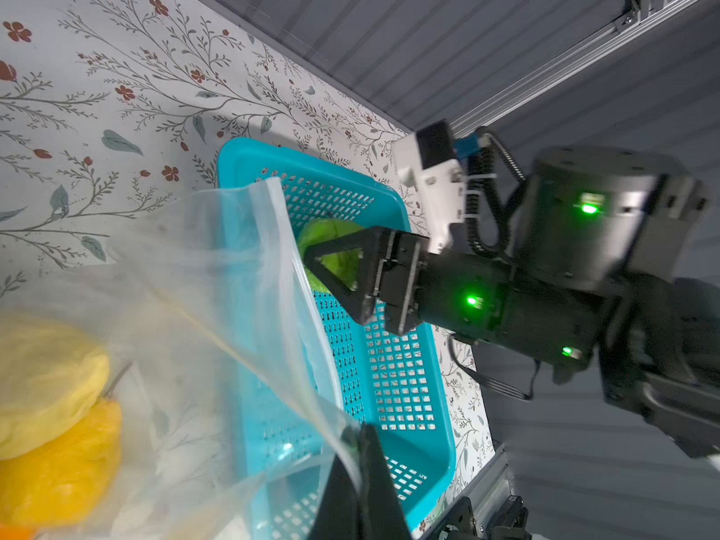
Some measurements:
| depth to pixel x=273, y=121 | 16.9 in |
| pixel x=639, y=258 or pixel x=193, y=88 farther away | pixel x=193, y=88 |
| sensor-to-pixel x=529, y=143 distance | 27.1 in |
| far object pixel x=108, y=471 vs pixel x=642, y=115 | pixel x=642, y=115 |
| pixel x=273, y=121 / pixel x=642, y=115 distance | 25.9 in |
